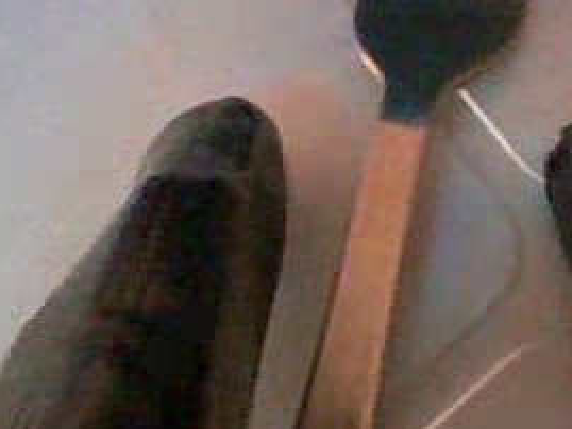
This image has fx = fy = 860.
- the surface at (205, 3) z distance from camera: 12.3 cm
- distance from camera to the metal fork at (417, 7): 10.7 cm
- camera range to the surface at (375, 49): 10.5 cm
